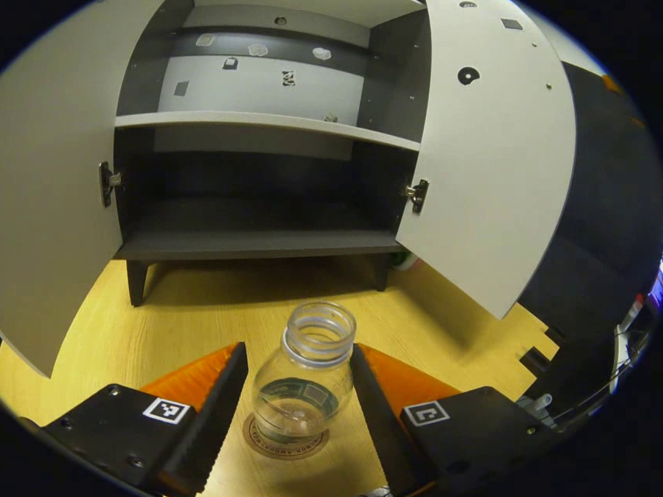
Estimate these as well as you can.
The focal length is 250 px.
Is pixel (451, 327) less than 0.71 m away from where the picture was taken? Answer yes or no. yes
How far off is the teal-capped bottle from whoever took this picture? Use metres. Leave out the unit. not in the image
